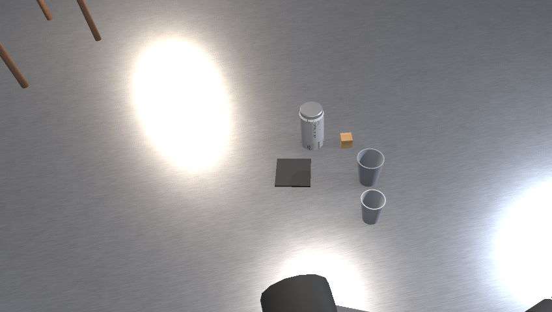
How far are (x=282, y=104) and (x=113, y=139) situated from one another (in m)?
0.605

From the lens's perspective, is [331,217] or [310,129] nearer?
[331,217]

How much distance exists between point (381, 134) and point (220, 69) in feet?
2.303

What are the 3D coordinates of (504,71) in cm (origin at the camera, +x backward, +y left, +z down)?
(-151.3, -83.7, -31.1)

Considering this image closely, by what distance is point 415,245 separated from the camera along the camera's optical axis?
1087mm

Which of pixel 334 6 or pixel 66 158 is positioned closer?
pixel 66 158

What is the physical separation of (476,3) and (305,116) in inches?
44.96

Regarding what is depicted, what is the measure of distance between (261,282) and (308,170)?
1.245 ft

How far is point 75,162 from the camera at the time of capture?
1386mm

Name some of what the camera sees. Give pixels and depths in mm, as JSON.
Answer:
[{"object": "jar", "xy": [311, 125], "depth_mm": 1245}, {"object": "cup", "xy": [372, 202], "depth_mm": 1138}, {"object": "tile", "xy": [293, 173], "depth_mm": 1271}]

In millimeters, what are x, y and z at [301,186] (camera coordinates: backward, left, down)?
(-1239, -75, 91)

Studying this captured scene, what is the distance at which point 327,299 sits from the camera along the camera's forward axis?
58.7 cm

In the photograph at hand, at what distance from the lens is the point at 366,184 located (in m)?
1.217

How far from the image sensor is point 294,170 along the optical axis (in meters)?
1.277

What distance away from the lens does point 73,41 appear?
6.214 ft

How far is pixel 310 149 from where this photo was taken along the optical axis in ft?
4.356

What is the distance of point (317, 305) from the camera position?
56.8 centimetres

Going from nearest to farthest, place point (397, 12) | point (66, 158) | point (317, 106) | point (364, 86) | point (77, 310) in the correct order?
point (77, 310) < point (317, 106) < point (66, 158) < point (364, 86) < point (397, 12)
